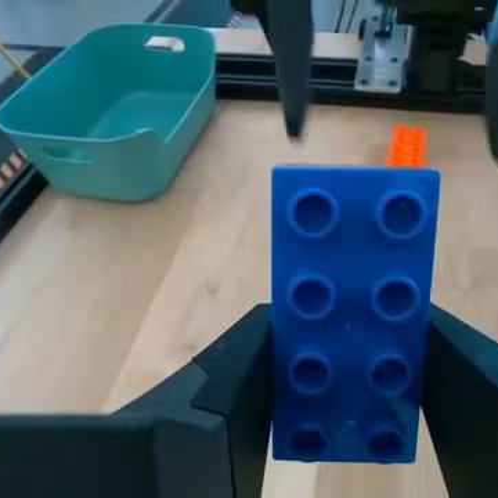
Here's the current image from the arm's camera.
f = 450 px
the blue block near <354, 213> grasp width: 3.0 cm
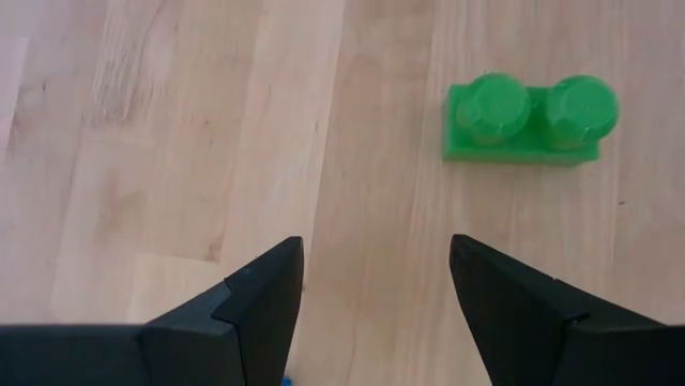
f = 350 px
the green block near <515, 123> grasp width: 3.2 cm
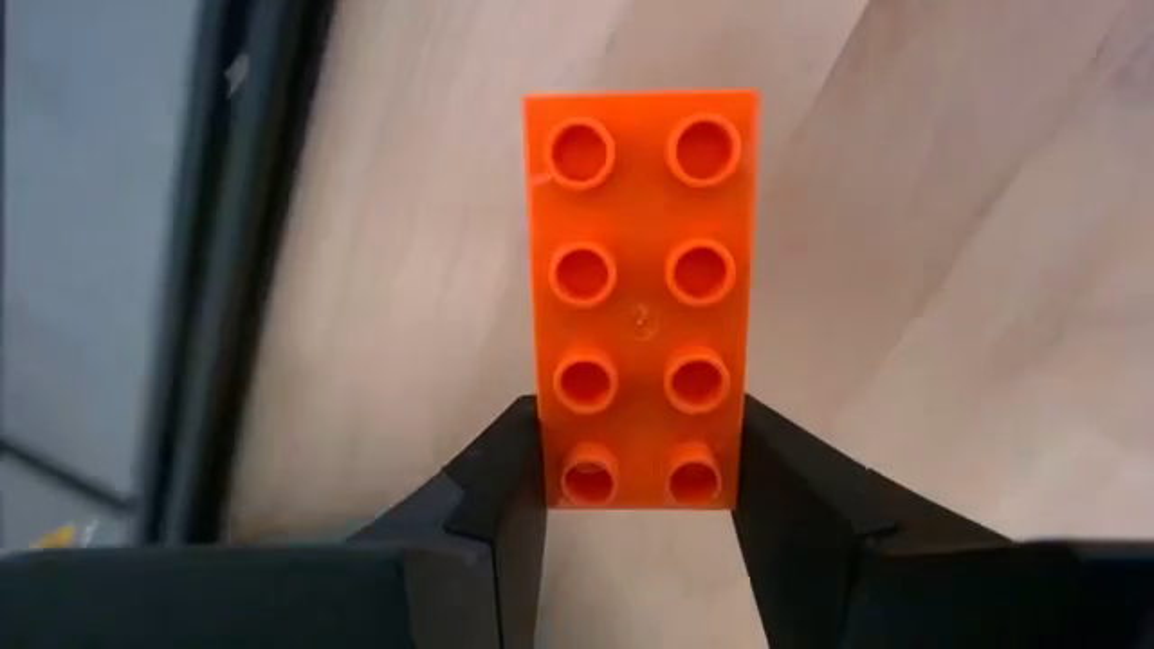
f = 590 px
the orange two-by-four block near <639, 159> grasp width: 2.8 cm
